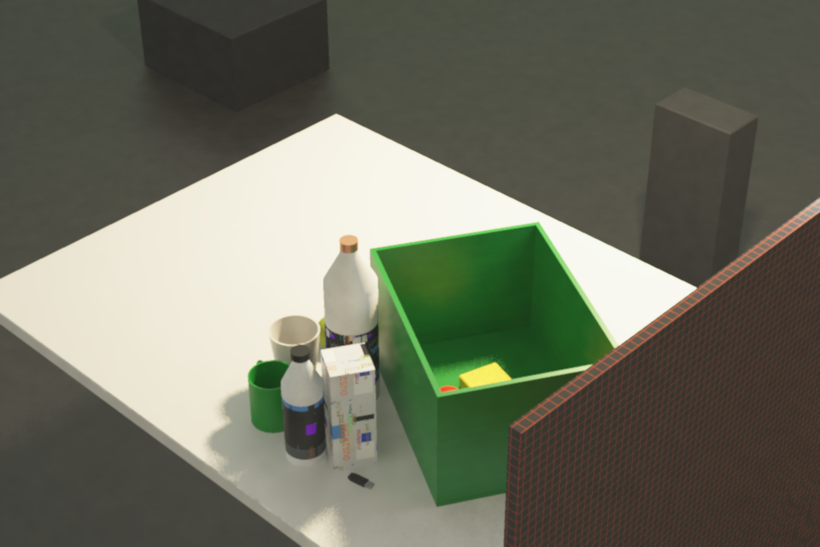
| camera range to the bottle seen at column 303, row 410 | 2.27 m |
| spatial distance the mug seen at column 266, row 395 to the bottle seen at column 303, row 410 | 0.11 m |
| the mug seen at column 266, row 395 depth (from camera) | 2.36 m |
| the box seen at column 349, row 406 depth from viewpoint | 2.26 m |
